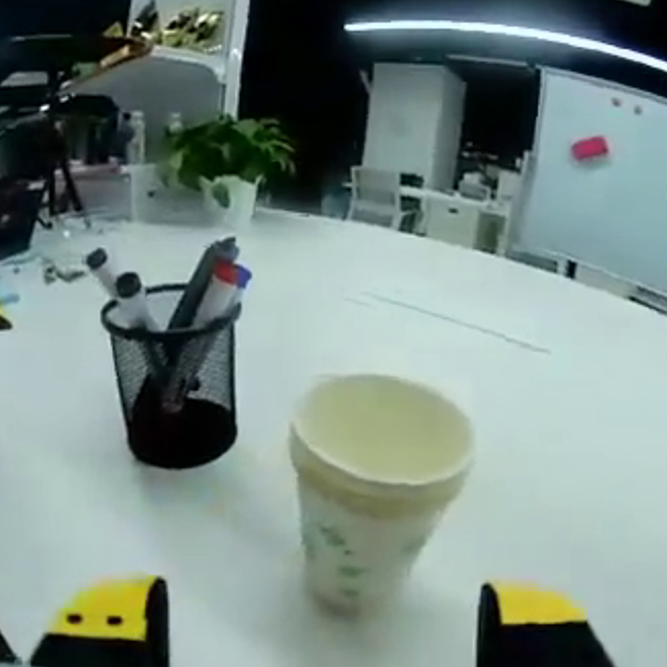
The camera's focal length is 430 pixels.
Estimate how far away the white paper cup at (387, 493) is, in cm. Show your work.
True size ≈ 5.8 cm
Opposite edges: (299, 493), (457, 493)
Apparent size = 457 − 299 = 158 px
Distance from the camera = focal length × true size / apparent size = 430 × 5.8 / 158 = 15.8 cm
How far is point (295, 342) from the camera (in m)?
0.45
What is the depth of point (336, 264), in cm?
76.3
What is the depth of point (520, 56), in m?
3.66
